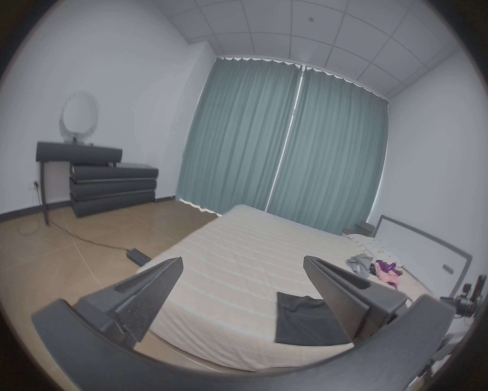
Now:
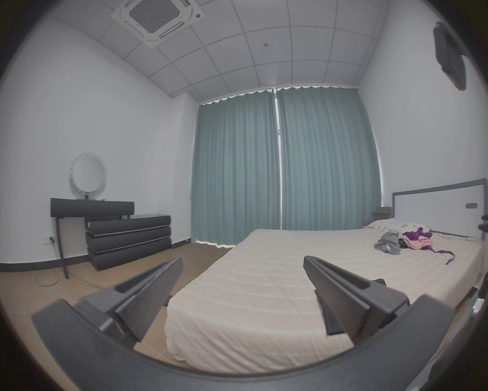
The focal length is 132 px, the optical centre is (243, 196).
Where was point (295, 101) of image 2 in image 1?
[321, 87]
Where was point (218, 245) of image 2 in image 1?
[201, 208]
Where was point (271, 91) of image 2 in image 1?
[300, 67]
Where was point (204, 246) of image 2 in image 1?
[187, 207]
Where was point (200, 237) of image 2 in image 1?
[185, 197]
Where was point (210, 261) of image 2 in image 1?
[189, 225]
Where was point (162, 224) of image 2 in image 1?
[148, 177]
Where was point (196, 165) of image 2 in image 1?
[197, 122]
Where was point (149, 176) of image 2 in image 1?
[144, 124]
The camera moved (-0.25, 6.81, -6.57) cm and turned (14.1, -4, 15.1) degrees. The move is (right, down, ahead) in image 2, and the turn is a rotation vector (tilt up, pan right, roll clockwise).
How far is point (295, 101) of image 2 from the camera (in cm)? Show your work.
Same point in image 1: (321, 87)
Lens distortion: too large to triangulate
Depth by eye ≈ 191.8 cm
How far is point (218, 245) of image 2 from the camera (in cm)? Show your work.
Same point in image 1: (201, 208)
Lens distortion: small
Corrected for the turn = (201, 208) rotated by (-14.1, 4, -15.1) degrees = (218, 251)
Parallax in y = 251 - 245 = 6 px, too small to triangulate
Depth by eye ≈ 222.1 cm
